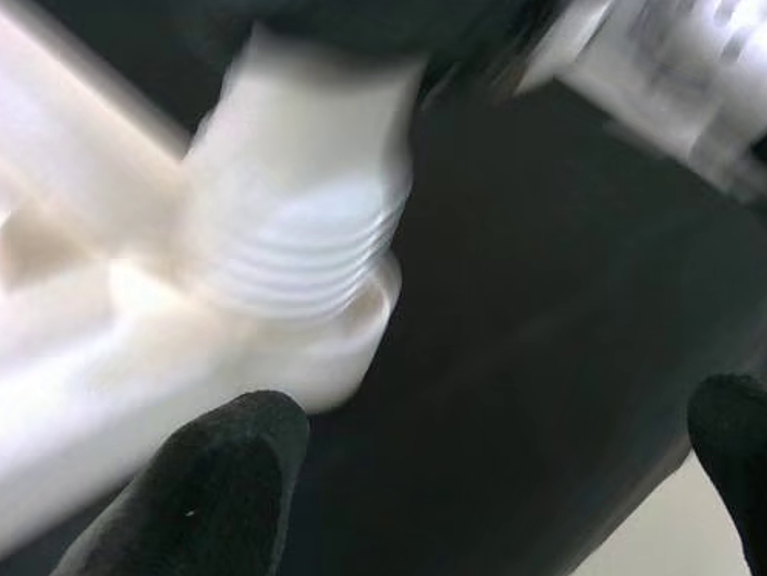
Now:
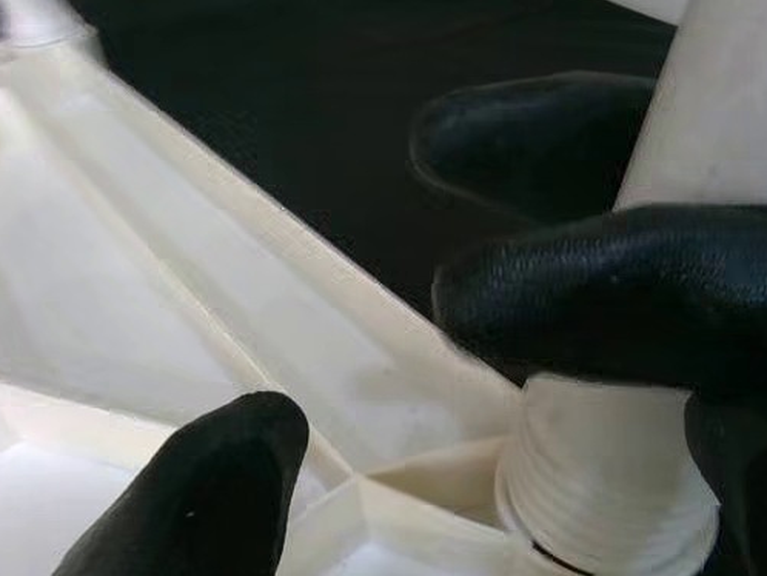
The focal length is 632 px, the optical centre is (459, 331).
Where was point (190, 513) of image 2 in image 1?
on the gripper
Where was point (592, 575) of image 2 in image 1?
[291, 348]
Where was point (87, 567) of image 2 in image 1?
on the gripper
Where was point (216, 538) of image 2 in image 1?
on the gripper
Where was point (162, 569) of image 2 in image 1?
on the gripper
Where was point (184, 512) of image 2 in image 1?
on the gripper
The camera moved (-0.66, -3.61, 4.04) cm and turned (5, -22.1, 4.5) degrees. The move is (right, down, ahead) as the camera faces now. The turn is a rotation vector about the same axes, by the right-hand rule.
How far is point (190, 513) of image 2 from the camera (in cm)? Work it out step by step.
Match in image 1: it moves with the camera, so can't triangulate
Depth ~ 6.8 cm
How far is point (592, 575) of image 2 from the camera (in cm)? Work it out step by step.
Match in image 1: (291, 348)
Lens distortion: small
Corrected for the turn = (291, 348) rotated by (-5, 22.1, -4.5) degrees = (543, 406)
Shift in y = 406 - 575 = -169 px
Pixels from centre = 406 - 331 = 75 px
Depth = (focal length * move down - pixels from centre * move ahead) / shift = (632 * (-3.61) - 75 * 4.04) / (-169) = (-2281.52 - 303) / (-169) = -2584.52 / (-169) = 15.3 cm
